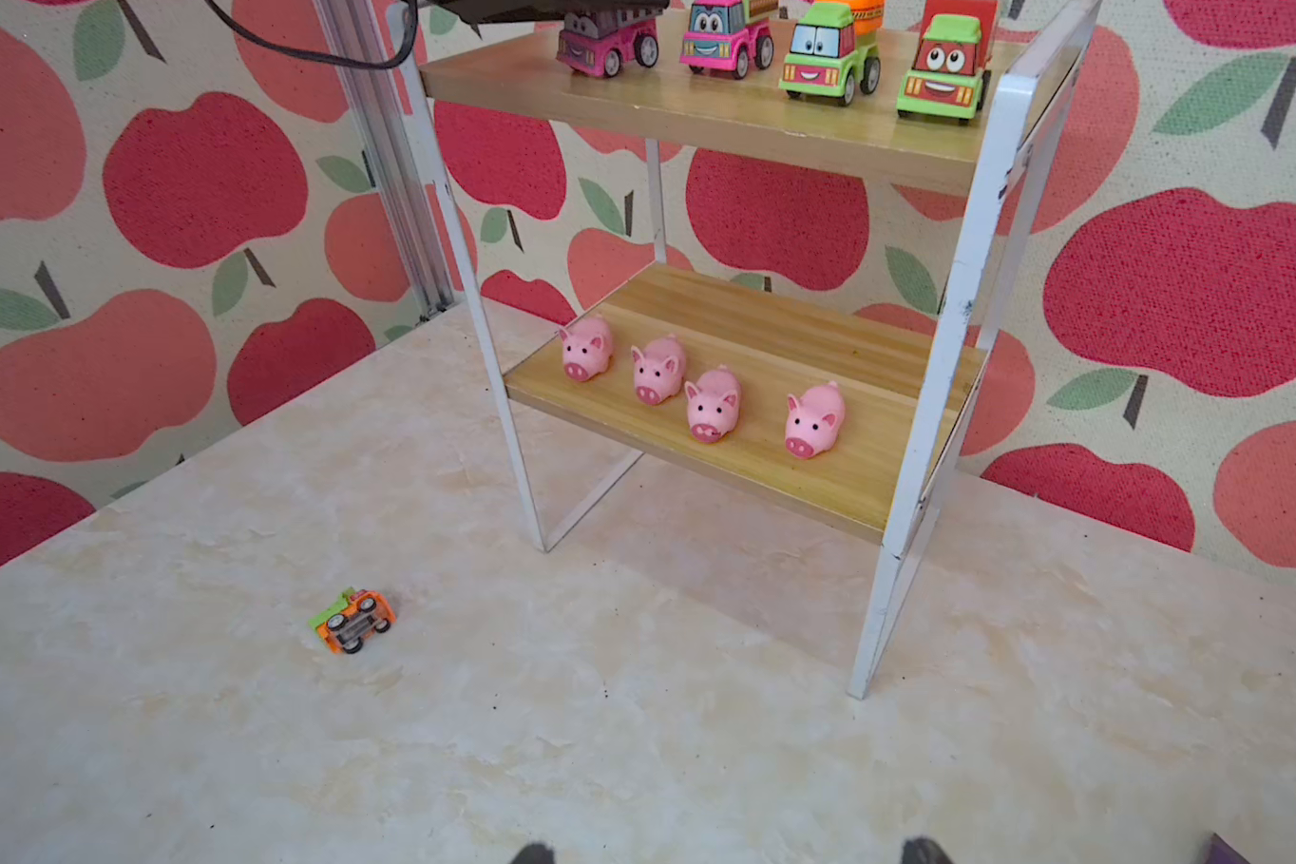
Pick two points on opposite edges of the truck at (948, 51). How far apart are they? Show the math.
Physical span ≈ 2.7 cm
Edge pixels: (918, 47), (989, 57)
Span in pixels = √((989 − 918)² + (57 − 47)²) = 72 px
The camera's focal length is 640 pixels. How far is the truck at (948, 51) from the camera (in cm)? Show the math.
Distance = focal length × physical span ÷ span in pixels = 640 × 2.7 ÷ 72 = 24.0 cm
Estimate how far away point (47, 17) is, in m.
0.507
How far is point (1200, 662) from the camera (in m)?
0.474
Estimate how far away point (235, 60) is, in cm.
62.2
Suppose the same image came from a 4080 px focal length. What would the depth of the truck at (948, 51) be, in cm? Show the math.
Distance = focal length × physical span ÷ span in pixels = 4080 × 2.7 ÷ 72 = 153.0 cm
